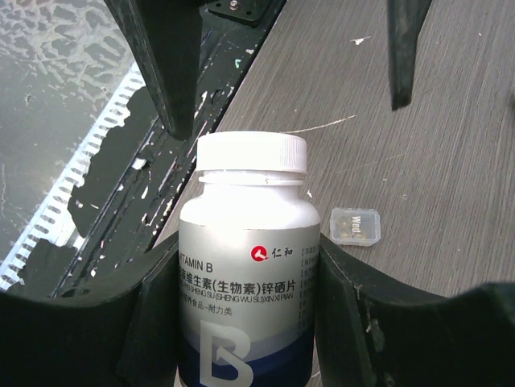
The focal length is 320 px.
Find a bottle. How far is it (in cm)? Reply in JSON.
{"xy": [249, 235], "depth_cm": 9.1}
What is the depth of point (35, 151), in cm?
33.9
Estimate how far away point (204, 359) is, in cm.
9.8
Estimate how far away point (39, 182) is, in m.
0.326
